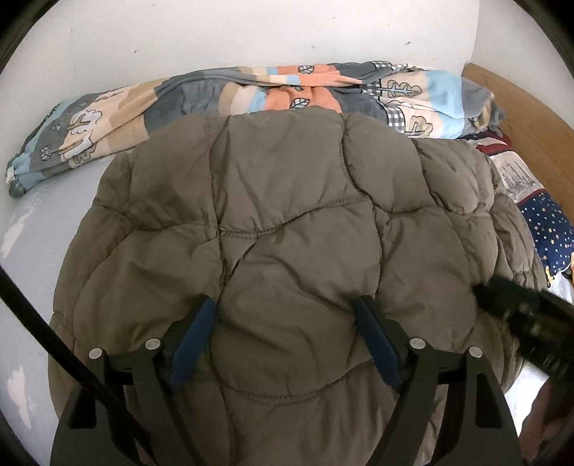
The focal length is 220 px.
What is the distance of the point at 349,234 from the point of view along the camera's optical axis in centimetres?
11.4

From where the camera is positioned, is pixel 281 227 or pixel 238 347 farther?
pixel 281 227

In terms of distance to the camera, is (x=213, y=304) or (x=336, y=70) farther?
(x=336, y=70)

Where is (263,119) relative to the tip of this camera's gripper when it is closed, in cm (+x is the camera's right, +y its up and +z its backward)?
(-1.5, 11.5, -0.3)

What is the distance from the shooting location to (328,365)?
0.280 ft

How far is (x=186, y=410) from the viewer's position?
66 millimetres

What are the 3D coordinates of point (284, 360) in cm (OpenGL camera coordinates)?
(-0.1, -5.3, -8.6)

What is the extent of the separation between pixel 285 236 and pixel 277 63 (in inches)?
34.80

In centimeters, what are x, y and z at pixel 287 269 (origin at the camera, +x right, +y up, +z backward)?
(0.1, -1.5, -10.7)

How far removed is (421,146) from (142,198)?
0.242 metres

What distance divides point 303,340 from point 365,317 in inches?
1.16

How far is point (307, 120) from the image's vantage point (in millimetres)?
136

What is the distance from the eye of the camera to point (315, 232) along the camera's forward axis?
115 mm

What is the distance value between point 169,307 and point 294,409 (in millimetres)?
76

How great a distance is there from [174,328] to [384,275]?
0.101 metres

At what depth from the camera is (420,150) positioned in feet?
0.558

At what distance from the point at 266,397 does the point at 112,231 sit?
0.140m

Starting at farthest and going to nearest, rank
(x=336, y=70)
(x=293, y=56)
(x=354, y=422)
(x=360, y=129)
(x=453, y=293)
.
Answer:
(x=293, y=56)
(x=336, y=70)
(x=360, y=129)
(x=453, y=293)
(x=354, y=422)

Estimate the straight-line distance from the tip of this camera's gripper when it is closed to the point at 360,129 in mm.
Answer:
127

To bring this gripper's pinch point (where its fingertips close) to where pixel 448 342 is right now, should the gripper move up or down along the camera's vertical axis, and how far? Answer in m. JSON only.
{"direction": "down", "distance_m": 0.020}

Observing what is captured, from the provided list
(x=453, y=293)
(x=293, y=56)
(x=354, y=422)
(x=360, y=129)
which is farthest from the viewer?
(x=293, y=56)

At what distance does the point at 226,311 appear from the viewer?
0.320 ft

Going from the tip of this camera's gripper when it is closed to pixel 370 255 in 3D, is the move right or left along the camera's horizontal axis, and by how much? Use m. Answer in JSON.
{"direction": "right", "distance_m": 0.044}

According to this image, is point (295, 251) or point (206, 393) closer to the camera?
point (206, 393)

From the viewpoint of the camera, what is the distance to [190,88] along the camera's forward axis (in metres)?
0.355

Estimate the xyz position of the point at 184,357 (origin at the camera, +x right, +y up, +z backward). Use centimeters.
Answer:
(-3.7, -4.4, -6.7)

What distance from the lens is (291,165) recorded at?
12.5 cm
